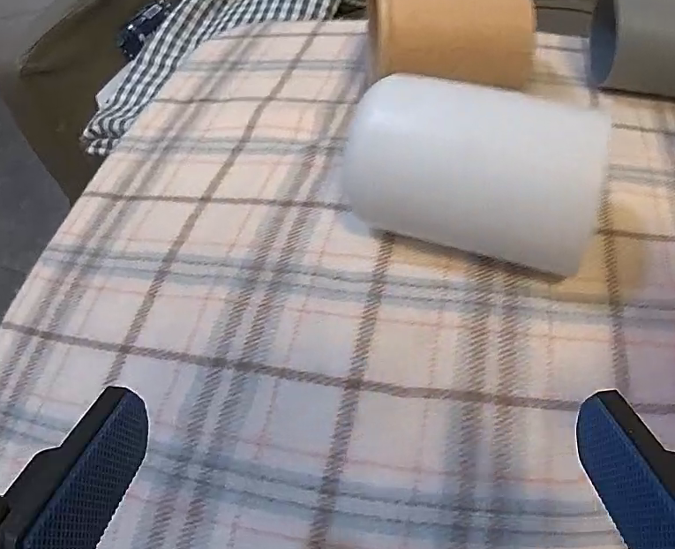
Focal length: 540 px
Let me know the depth of the plaid-covered table at (290, 342). (Unit: centimetres) Answer in a sentence.
Answer: From where the picture was taken, the plaid-covered table at (290, 342) is about 21.8 cm away.
Where in the image do you see a white cup, and how far from the camera (in centimetres)?
Answer: (474, 172), 19.2 cm
Locate a tan cup with one point.
Answer: (452, 19)
Which of point (589, 454) and the grey cup at (665, 45) is at the front, depth-wise? Answer in a sentence.
Answer: Of the grey cup at (665, 45) and point (589, 454), the one nearer the lens is point (589, 454).
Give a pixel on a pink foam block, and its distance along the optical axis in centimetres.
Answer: I don't see the pink foam block anywhere in the frame.
How far is point (144, 231) from where the picture was taken in centimetres? Answer in a sentence.
Answer: Along the camera's viewing axis, point (144, 231) is 26.6 cm out.
